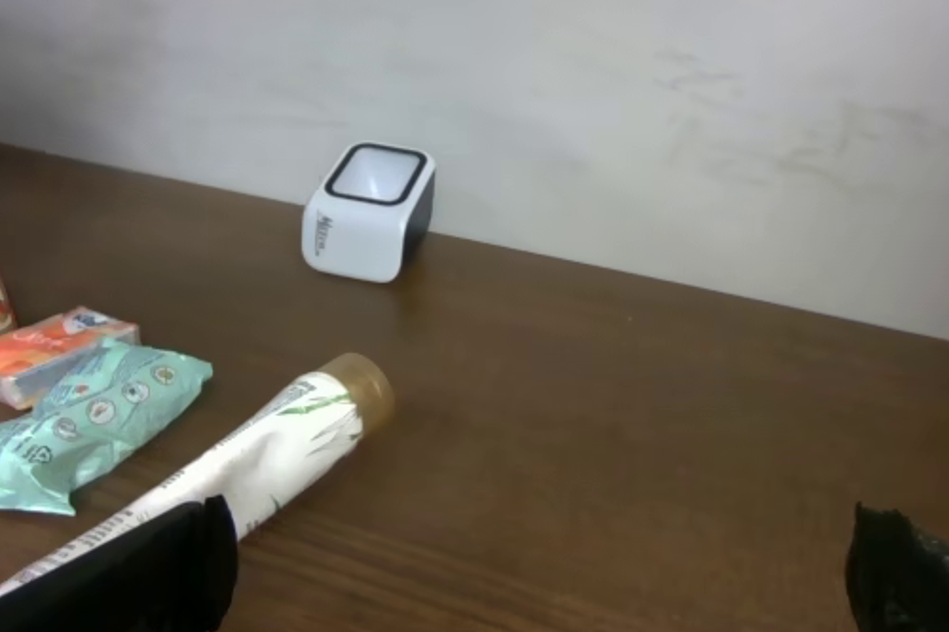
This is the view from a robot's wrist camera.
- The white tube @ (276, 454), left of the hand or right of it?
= left
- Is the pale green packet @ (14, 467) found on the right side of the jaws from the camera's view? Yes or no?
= no
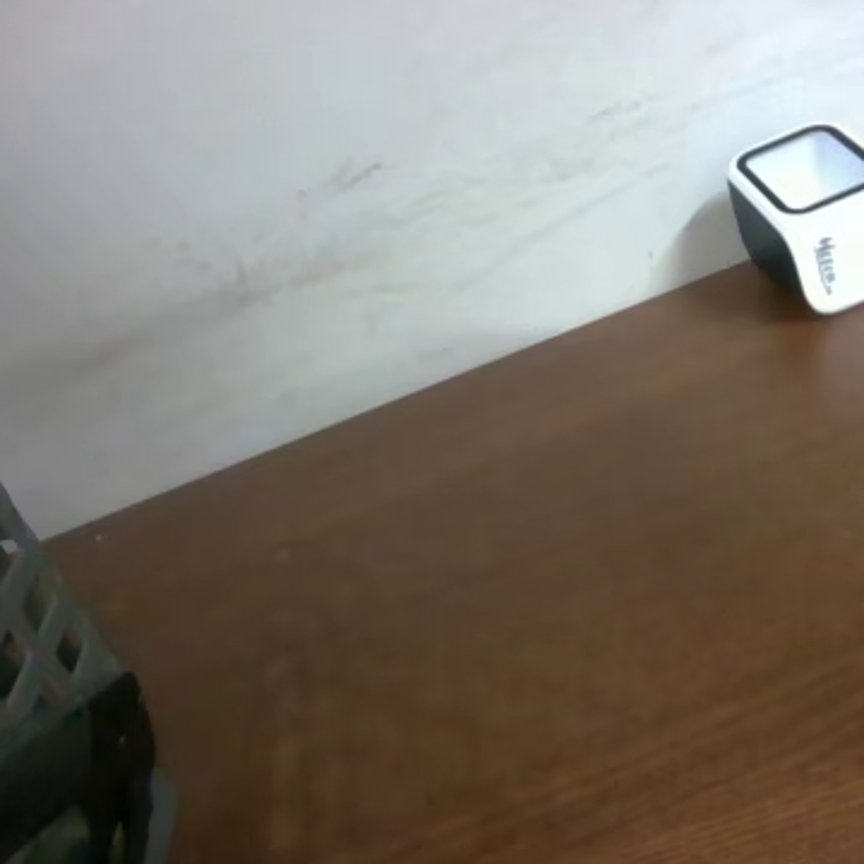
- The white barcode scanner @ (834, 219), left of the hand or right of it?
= right
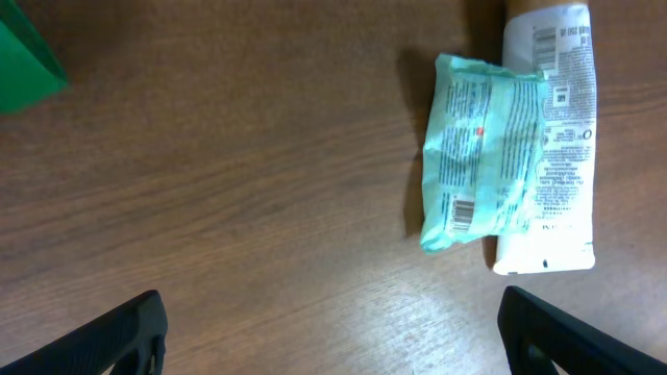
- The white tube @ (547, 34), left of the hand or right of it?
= right
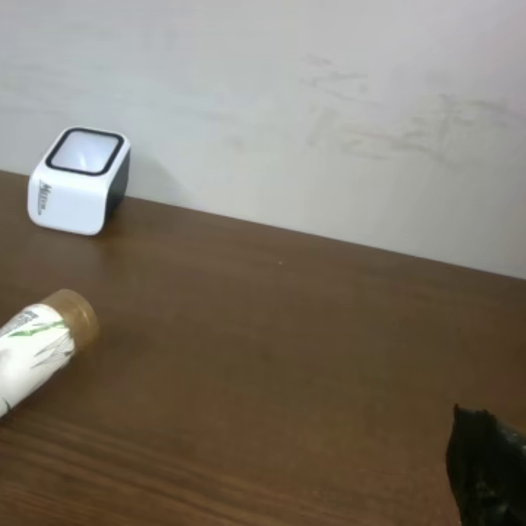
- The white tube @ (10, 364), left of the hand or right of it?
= left
